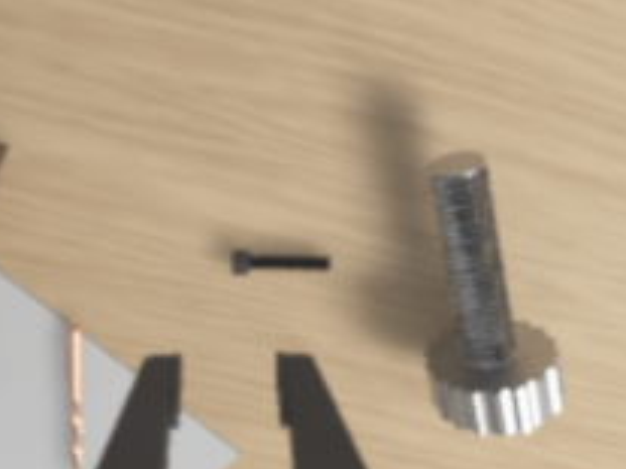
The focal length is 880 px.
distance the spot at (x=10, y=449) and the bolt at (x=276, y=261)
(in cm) It's about 10.9 centimeters.
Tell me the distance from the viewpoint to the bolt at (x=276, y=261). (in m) Around 0.262 meters.
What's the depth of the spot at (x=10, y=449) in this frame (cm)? Maybe 28.1 centimeters.
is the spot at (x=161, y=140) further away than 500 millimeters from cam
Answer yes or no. no
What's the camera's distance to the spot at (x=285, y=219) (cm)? Around 26.3 centimeters.
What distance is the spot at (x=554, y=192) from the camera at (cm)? The depth is 27.1 centimeters.
